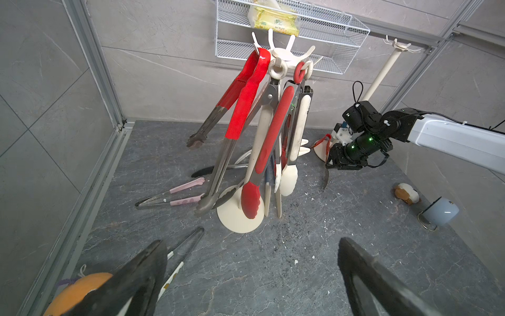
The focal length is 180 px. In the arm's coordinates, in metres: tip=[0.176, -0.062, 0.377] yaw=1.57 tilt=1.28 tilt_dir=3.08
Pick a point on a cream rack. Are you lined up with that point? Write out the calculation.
Cream rack: at (284, 53)
Where the gripper would land if lowered vertically: below the picture
Error right in the picture ≈ 0.037 m
Error up in the picture ≈ 0.213 m
Picture right, in the arm's axes = (cos(yaw), sin(yaw)) = (cos(1.57), sin(1.57)) = (0.001, 1.000)
Picture up, in the arm's axes = (-sin(yaw), cos(yaw)) = (-1.000, 0.001)
Move = error right × picture right + error up × picture up = 0.037 × (0.001, 1.000) + 0.213 × (-1.000, 0.001) = (-0.213, 0.037) m
New position = tip + move = (0.176, -0.062) + (-0.213, 0.037) = (-0.037, -0.025) m
Distance to move = √((-0.213)² + 0.037²) = 0.216 m
Lined up (within 0.02 m)? 0.216 ≥ 0.02, so no
